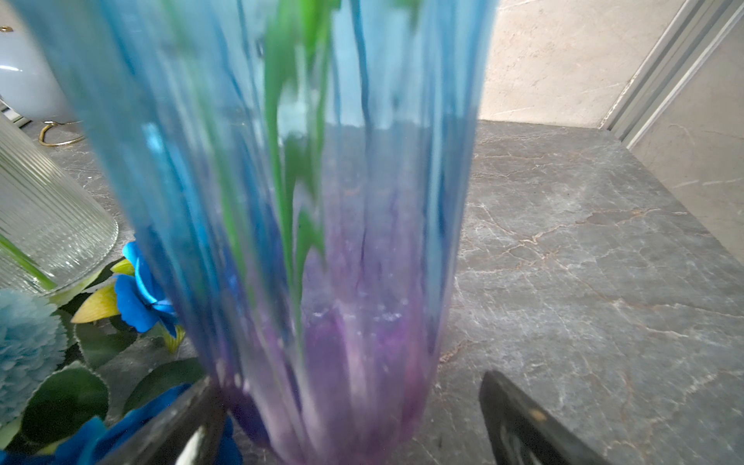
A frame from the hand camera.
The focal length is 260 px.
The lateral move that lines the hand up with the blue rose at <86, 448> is 9.8 centimetres left.
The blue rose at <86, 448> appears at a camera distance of 9.3 centimetres.
